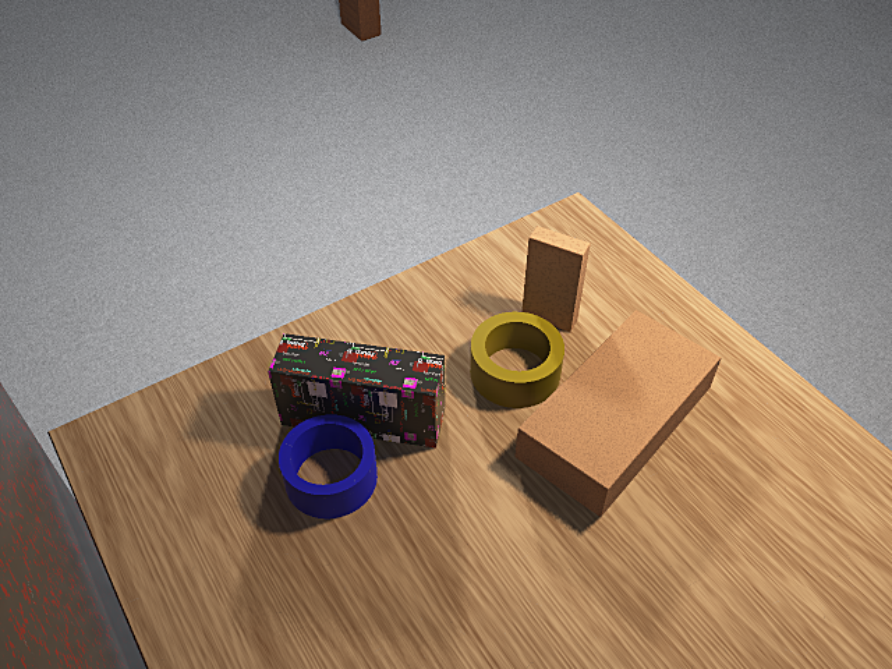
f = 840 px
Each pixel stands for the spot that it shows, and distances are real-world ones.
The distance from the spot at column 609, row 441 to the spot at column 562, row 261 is 22.3 cm.
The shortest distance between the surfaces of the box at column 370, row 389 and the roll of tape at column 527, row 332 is 4.7 cm.
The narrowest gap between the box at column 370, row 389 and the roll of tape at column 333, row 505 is 0.8 cm.
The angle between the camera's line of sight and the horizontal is 48 deg.
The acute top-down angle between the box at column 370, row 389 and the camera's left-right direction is 10 deg.
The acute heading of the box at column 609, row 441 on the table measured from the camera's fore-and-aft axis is 41 deg.
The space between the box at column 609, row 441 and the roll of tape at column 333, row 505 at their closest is 15.3 cm.
